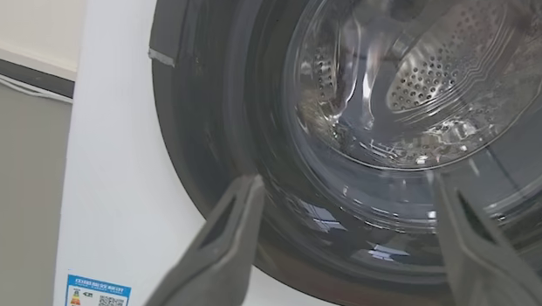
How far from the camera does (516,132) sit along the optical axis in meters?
0.409

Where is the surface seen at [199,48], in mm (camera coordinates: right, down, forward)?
(-51, -76, 320)

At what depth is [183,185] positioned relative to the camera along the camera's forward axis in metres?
0.388

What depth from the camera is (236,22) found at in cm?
31.5

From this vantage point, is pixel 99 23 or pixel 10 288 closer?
pixel 99 23

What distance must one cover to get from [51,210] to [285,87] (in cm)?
55.7

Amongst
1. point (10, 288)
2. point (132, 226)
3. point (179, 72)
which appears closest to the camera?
point (179, 72)

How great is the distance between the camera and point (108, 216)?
0.452 m

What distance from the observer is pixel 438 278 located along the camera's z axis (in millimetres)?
431

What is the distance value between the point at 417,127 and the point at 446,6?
0.124 metres

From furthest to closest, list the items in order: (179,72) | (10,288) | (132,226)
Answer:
(10,288) → (132,226) → (179,72)

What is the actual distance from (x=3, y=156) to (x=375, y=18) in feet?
2.468

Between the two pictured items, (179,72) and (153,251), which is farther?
(153,251)

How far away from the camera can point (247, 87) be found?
349mm

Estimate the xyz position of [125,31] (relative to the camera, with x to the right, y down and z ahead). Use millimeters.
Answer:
(-108, -91, 340)

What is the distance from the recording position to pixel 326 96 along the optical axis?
1.263ft

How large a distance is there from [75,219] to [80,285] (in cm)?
10.0

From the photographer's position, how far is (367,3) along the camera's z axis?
34.0 centimetres

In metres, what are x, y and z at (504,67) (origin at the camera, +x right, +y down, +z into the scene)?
(0.224, -0.082, 0.378)

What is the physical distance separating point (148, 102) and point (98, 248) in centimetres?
18.9

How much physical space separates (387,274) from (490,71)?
23.1 centimetres

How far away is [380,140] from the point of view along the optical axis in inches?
16.54

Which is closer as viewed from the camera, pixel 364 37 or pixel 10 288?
pixel 364 37
